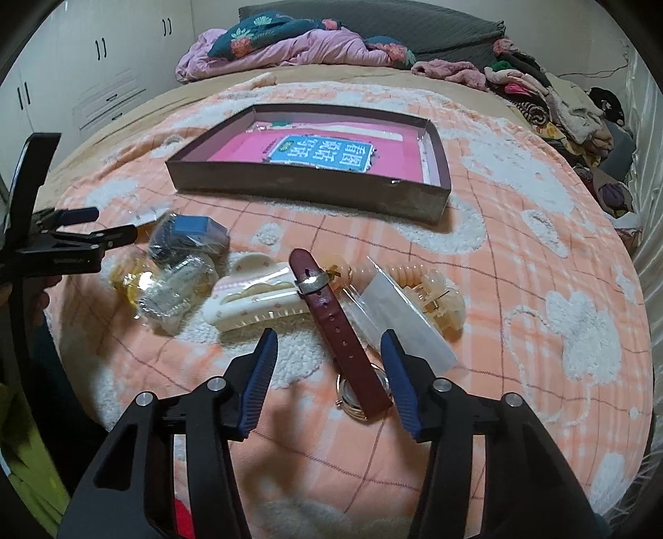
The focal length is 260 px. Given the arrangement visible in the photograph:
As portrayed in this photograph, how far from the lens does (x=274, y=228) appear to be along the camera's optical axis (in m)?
0.21

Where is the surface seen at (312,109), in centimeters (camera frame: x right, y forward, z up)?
(-2.7, 35.7, 26.7)

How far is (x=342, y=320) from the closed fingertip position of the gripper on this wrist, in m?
0.01

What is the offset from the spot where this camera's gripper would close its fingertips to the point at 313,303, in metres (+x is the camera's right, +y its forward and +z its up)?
(-0.009, -0.003, 0.021)

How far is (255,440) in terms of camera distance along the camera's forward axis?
0.386 feet

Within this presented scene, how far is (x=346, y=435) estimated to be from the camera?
0.12 m

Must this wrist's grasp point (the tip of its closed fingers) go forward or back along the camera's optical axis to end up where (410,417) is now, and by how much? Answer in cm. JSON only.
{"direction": "back", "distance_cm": 6.0}

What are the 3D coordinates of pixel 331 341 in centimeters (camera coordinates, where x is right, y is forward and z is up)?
(0.1, 12.0, -3.3)

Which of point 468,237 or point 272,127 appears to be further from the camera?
point 272,127

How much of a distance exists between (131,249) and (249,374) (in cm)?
21.5

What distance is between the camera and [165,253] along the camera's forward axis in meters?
0.16

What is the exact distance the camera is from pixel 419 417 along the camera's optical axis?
64mm

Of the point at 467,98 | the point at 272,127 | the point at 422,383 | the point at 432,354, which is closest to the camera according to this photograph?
the point at 422,383

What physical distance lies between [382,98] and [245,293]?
1.966 feet

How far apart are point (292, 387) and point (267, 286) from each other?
6.4cm

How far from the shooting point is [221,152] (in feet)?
1.02

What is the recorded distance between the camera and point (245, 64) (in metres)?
1.06

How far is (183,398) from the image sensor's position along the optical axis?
70mm

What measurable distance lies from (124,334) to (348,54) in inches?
60.58

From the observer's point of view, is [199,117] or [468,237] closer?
[468,237]

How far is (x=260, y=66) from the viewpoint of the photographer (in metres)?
1.08

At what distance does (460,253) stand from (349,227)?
9.8 centimetres

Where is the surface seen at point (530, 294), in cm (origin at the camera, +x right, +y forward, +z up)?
(16.9, 16.4, -1.8)

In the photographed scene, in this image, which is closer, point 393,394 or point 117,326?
point 393,394

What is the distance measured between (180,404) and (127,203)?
30.9 centimetres

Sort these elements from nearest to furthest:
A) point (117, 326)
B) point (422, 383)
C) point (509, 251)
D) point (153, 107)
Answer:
1. point (422, 383)
2. point (117, 326)
3. point (509, 251)
4. point (153, 107)

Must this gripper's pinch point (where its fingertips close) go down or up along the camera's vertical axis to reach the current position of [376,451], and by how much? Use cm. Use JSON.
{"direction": "down", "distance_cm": 6.3}
